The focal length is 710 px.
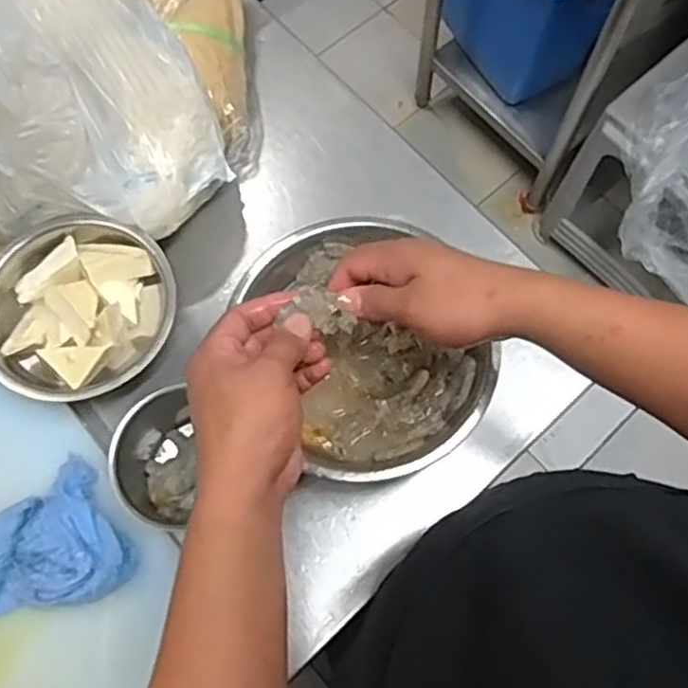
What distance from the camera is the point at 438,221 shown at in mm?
750

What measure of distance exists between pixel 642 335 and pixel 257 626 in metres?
0.285

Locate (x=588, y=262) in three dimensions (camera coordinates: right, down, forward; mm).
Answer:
(556, -186, 1554)

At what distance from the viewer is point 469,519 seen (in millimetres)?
411

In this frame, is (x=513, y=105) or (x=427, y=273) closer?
(x=427, y=273)

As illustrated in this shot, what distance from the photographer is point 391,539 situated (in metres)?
0.666

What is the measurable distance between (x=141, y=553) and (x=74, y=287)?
0.243m

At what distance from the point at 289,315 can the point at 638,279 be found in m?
1.171

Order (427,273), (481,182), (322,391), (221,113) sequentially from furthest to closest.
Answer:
(481,182) > (221,113) > (322,391) > (427,273)

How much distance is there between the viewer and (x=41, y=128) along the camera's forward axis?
2.056ft

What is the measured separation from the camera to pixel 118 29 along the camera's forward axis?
0.670 m

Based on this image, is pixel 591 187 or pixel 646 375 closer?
pixel 646 375

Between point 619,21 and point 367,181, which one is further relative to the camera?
point 619,21

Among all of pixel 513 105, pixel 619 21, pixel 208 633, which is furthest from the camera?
pixel 513 105

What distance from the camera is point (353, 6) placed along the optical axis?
6.449 ft

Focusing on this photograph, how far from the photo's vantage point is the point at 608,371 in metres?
0.446

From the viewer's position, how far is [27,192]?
0.664 meters

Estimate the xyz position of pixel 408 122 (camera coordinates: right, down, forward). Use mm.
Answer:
(170, -575, 1812)

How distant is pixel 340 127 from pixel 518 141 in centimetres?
89.2

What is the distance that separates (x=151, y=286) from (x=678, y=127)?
3.252ft

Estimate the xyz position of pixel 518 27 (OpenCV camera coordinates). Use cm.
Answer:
(35.8, -64.8, 140.1)

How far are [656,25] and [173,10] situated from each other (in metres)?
1.250

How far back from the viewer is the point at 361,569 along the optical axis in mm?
646
